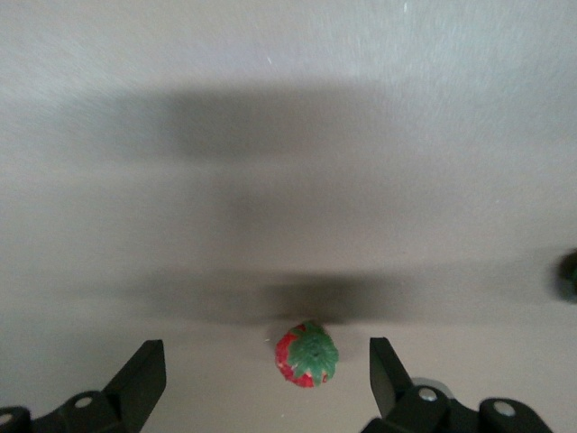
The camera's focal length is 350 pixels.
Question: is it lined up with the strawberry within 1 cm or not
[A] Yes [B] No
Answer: [B] No

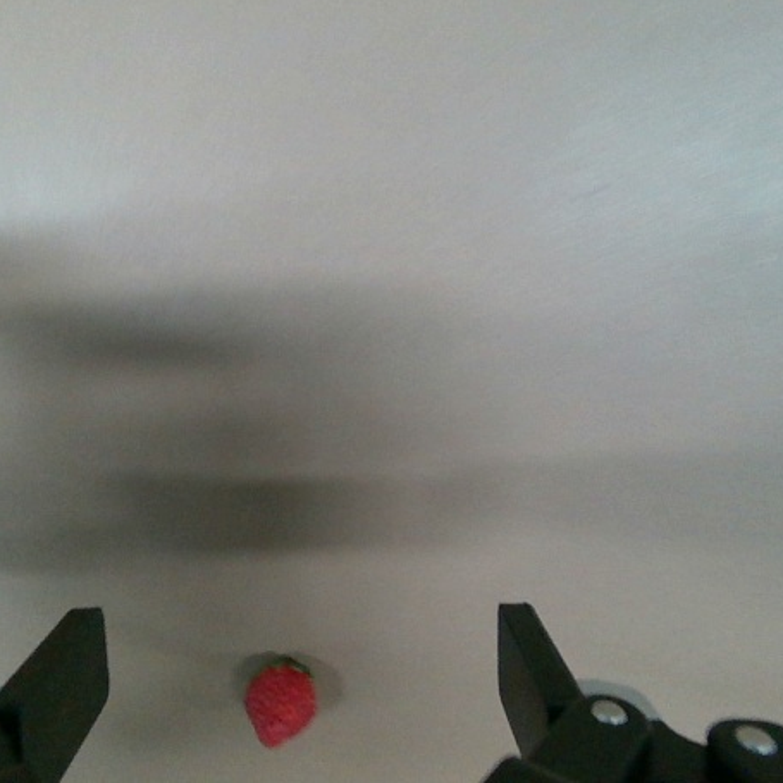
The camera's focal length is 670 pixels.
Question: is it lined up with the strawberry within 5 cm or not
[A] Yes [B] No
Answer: [B] No

